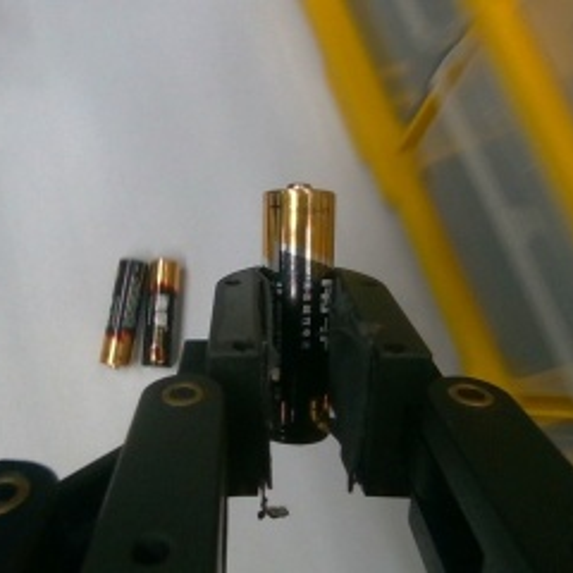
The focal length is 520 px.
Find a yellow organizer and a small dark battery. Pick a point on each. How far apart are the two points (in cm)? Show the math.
Yellow organizer: pixel (545, 113), depth ≈ 13.7 cm
Small dark battery: pixel (125, 313), depth ≈ 23.5 cm
Offset in the image plane ≈ 14.6 cm
Depth offset = 23.5 - 13.7 = 9.8 cm
Straight-line distance = √(offset in the image plane² + depth offset²) = √(14.6² + 9.8²) = 17.6 cm
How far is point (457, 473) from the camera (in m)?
0.06
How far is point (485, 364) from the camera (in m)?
0.22
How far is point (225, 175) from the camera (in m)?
0.26
